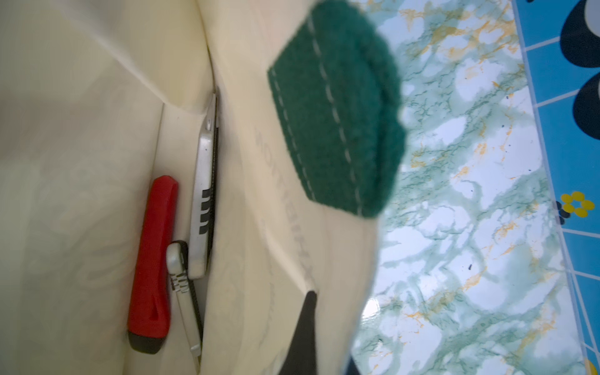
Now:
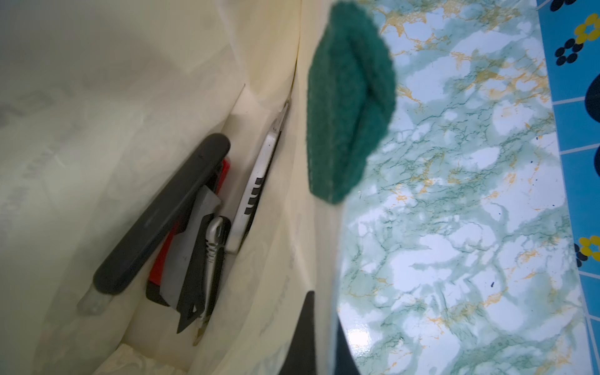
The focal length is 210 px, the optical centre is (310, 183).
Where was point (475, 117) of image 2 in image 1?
[435, 85]
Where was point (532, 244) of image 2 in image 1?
[509, 217]
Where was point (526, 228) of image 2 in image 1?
[502, 201]
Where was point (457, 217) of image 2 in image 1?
[425, 203]
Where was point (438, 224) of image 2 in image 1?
[405, 215]
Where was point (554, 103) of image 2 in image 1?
[526, 50]
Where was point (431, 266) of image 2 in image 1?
[403, 261]
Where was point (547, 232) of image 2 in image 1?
[525, 201]
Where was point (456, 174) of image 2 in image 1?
[419, 156]
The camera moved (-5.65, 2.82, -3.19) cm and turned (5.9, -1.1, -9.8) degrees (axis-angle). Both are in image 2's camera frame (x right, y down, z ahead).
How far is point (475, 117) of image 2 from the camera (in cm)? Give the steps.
In image 1: (435, 85)
Lens distortion: small, but non-square pixels can throw off triangulation
Estimated depth ≈ 27.6 cm
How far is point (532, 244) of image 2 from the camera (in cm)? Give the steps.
In image 1: (509, 217)
Lens distortion: small
Without the rotation = (509, 217) rotated by (-5.9, 1.1, 9.8) degrees = (512, 276)
Shift in y = 276 − 244 = 32 px
Pixels from centre = 276 − 183 = 93 px
Depth = (focal length × move down − pixels from centre × move ahead) / shift = (210 × 2.82 − 93 × (-3.19)) / 32 = (592.2 − (-296.67)) / 32 = 888.87 / 32 = 27.8 cm
